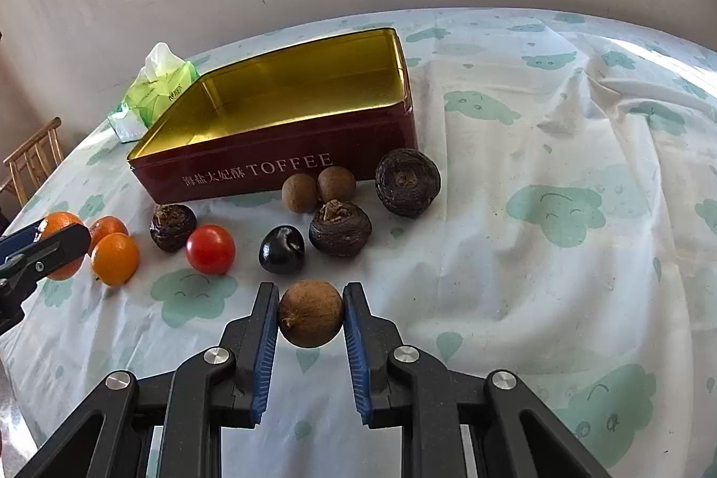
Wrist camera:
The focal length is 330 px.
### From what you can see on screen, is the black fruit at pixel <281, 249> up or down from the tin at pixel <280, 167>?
Down

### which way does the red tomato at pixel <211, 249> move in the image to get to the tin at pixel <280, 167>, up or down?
Up

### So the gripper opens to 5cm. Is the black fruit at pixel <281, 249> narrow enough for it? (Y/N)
Y

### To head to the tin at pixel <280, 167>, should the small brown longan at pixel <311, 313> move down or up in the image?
Up

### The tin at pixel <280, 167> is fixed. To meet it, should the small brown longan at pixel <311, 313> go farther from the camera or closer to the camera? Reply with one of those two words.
Farther

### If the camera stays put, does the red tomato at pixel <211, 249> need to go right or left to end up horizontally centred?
Right

